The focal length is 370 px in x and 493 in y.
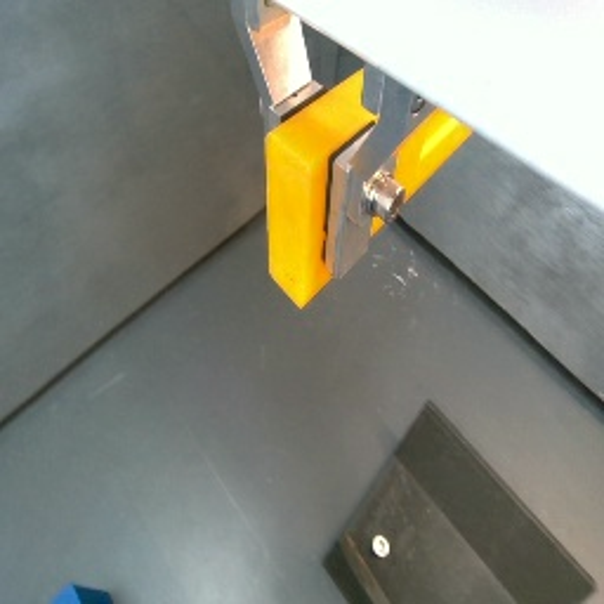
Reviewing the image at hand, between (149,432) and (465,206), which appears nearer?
(149,432)

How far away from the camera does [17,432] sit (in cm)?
27.1

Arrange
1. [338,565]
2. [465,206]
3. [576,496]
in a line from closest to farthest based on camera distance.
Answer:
[338,565] → [576,496] → [465,206]

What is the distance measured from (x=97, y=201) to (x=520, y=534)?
13.62 inches

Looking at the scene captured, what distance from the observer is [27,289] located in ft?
0.88

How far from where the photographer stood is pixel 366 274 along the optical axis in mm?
348

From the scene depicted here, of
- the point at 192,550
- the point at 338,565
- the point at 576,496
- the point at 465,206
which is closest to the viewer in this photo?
the point at 338,565

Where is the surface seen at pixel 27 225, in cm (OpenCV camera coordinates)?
(-19.4, -4.3, 26.5)

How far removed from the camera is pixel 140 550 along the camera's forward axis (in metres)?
0.24

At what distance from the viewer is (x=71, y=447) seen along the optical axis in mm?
269

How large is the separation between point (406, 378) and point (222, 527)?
0.17 metres

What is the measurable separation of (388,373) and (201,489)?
160mm

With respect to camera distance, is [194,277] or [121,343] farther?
[194,277]

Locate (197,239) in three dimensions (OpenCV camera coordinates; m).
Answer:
(-0.088, -0.044, 0.333)

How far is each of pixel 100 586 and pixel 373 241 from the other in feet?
0.99

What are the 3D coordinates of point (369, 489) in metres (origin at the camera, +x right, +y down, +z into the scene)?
(0.054, 0.100, 0.266)

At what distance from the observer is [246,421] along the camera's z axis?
0.28m

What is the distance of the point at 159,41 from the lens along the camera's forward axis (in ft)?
0.99

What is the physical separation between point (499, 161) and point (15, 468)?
429mm

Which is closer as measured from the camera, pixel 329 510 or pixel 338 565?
pixel 338 565

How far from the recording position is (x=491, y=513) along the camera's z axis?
0.781ft

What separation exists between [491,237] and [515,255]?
23 mm

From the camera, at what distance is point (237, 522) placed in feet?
0.83
